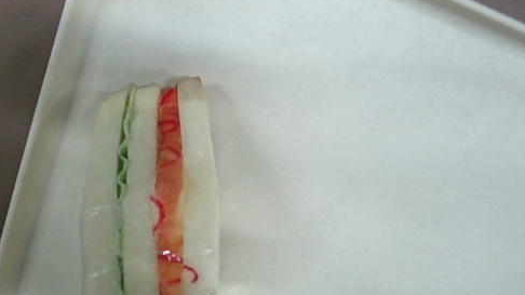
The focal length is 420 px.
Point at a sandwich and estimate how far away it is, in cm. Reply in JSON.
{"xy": [149, 224], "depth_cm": 15.5}
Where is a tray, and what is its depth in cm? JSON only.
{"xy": [347, 150], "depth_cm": 20.3}
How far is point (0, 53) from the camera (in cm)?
19.7
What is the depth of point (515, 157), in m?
0.202
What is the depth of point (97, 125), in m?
0.183
